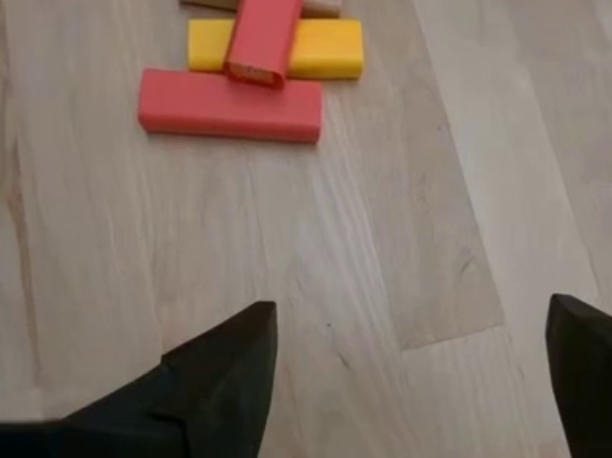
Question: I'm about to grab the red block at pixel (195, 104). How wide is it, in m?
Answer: 0.022 m

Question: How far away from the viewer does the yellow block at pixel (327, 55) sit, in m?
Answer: 0.218 m

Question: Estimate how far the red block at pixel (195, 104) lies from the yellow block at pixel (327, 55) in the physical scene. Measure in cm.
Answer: 6.0 cm

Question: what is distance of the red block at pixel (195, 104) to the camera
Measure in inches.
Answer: 8.2 in

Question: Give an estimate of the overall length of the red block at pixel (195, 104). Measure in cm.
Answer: 7.3 cm

